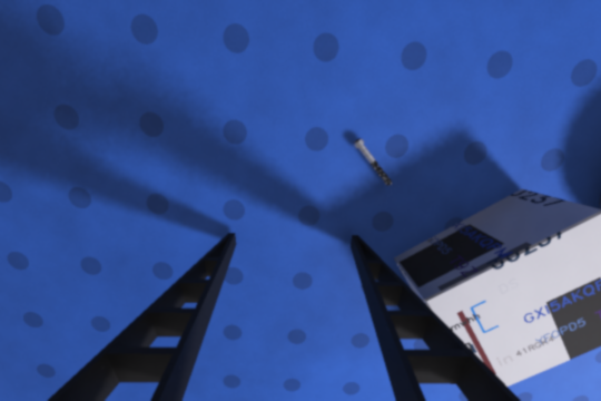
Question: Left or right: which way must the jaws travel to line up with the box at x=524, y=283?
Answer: right

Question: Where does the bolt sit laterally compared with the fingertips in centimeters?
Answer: right by 4.5 centimeters

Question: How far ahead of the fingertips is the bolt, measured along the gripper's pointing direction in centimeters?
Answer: 0.6 centimeters

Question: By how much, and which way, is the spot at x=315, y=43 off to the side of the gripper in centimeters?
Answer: right by 1.2 centimeters

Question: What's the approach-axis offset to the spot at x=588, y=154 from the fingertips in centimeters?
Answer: 1.0 centimeters

